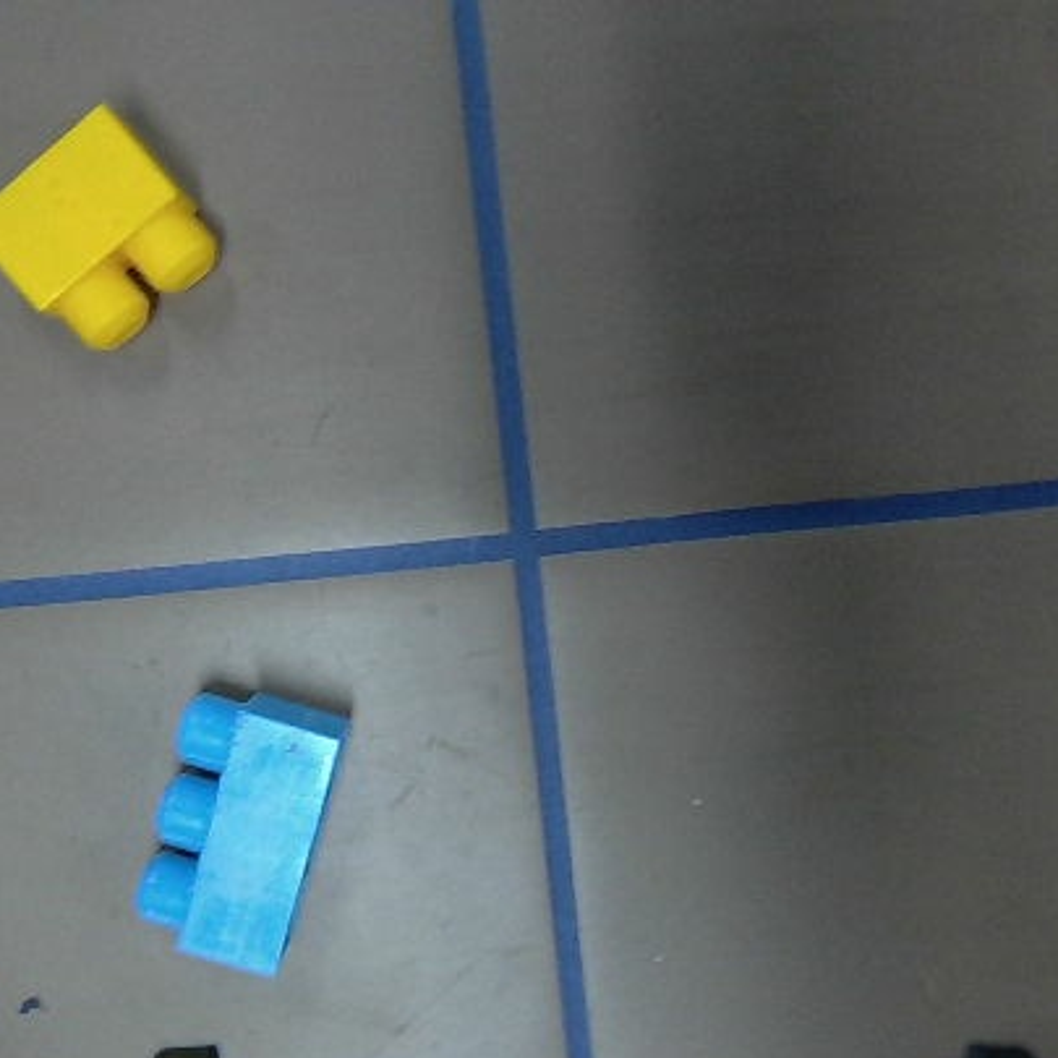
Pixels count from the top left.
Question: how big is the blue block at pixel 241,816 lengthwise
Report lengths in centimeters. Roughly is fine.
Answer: Looks like 10 centimeters.

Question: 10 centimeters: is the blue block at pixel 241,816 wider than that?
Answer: No.

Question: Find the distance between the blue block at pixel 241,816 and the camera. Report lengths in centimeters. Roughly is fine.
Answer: It's roughly 43 centimeters from the lens.

